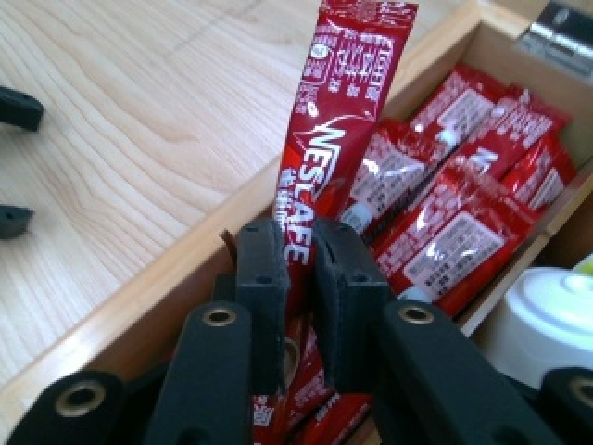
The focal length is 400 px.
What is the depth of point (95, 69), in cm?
27.1
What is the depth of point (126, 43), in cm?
28.1
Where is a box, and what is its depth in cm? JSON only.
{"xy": [123, 338], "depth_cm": 11.9}
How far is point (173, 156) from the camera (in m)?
0.234
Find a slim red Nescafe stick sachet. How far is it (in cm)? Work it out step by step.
Pixel: (364, 28)
Opposite edges: (288, 135), (361, 162)
Apparent size = sqrt((361 - 288)^2 + (162 - 135)^2) = 78 px
Real size: about 1.9 cm
Distance from the camera = focal length * real size / apparent size = 400 * 1.9 / 78 = 9.7 cm
